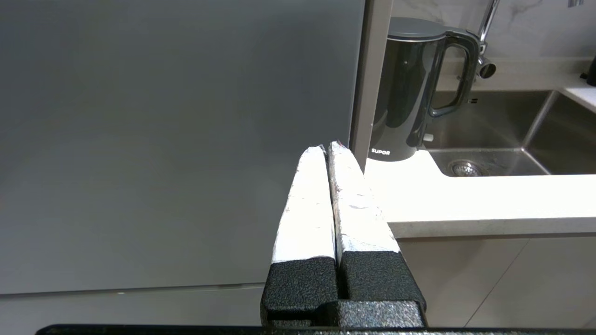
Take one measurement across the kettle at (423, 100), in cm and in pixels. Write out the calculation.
Real span ≈ 21.3 cm
Opposite edges: (415, 151), (436, 23)
Apparent span = sqrt((436 - 415)^2 + (151 - 23)^2) = 130 px
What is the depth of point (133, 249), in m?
0.376
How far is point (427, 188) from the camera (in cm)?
51.6
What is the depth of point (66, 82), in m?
0.250
